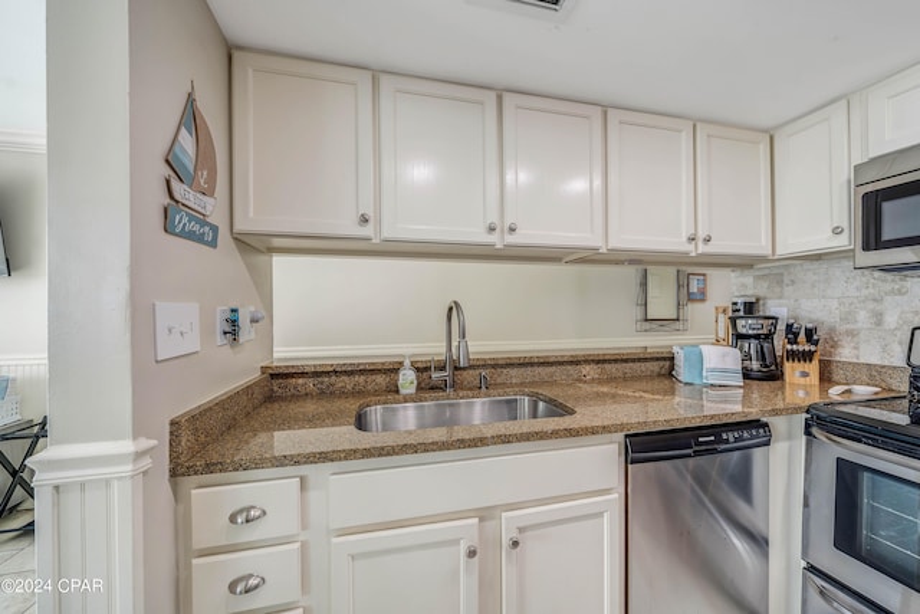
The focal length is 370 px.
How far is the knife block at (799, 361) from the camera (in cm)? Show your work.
Endpoints: (801, 342), (801, 385)
Physical size ≈ 20.1 cm
Apparent size = 385 - 342 = 43 px
Distance = focal length × physical size / apparent size = 370 × 20.1 / 43 = 173.0 cm
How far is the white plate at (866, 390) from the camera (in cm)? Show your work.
Endpoints: (846, 389), (881, 391)
Physical size ≈ 14.9 cm
Apparent size = √((881 - 846)² + (391 - 389)²) = 35 px
Distance = focal length × physical size / apparent size = 370 × 14.9 / 35 = 157.5 cm
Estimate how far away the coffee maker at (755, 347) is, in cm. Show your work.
Endpoints: (755, 314), (755, 379)
Physical size ≈ 32.6 cm
Apparent size = 379 - 314 = 65 px
Distance = focal length × physical size / apparent size = 370 × 32.6 / 65 = 185.6 cm
